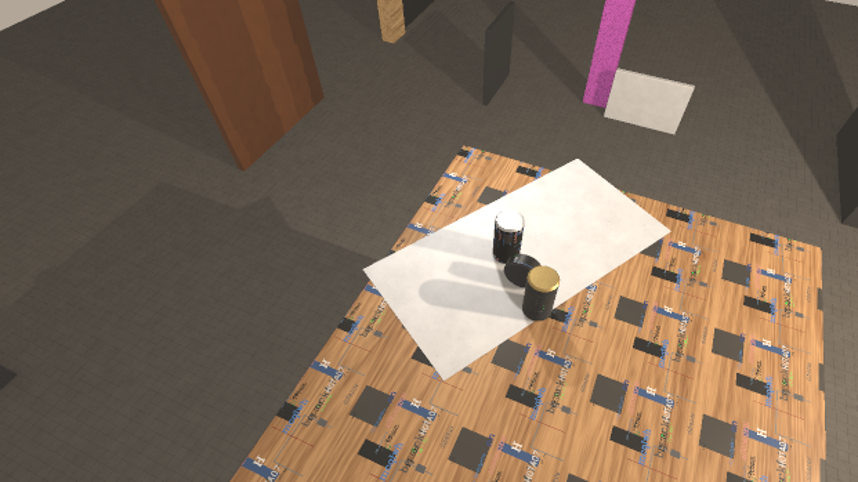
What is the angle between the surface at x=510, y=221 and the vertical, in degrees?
roughly 89 deg
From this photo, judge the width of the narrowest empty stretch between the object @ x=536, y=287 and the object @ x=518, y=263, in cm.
roughly 1.0 cm
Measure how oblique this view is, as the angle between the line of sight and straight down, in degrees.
roughly 41 deg
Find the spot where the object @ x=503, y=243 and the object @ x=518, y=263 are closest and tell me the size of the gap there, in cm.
roughly 1.9 cm
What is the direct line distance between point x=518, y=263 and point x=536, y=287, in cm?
roughly 10.2 cm
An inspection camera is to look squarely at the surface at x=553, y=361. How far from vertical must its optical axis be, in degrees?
roughly 0 deg
